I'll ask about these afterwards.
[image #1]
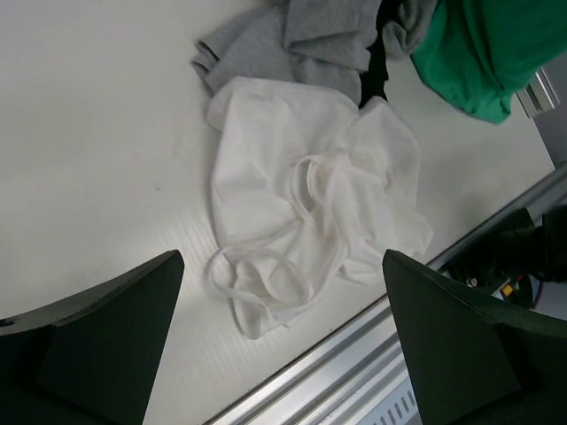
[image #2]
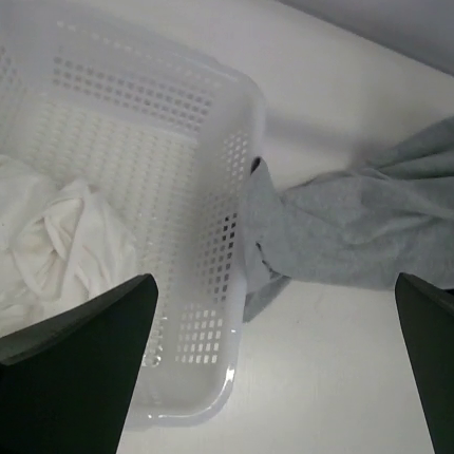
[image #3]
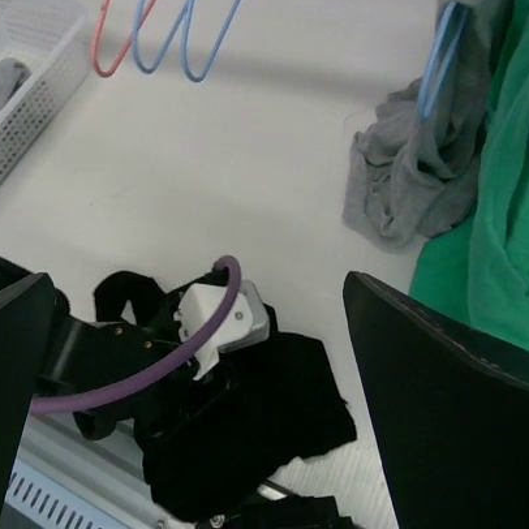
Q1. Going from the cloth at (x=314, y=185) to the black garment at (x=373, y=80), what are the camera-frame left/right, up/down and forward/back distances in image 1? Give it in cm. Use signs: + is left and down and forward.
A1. -7.6, -13.3, +5.9

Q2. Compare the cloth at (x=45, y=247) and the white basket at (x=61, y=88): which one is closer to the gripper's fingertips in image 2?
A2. cloth

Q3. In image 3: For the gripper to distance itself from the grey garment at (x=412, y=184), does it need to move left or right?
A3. left

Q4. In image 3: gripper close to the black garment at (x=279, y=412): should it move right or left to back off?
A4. left

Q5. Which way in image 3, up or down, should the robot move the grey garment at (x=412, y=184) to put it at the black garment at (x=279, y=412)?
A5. down

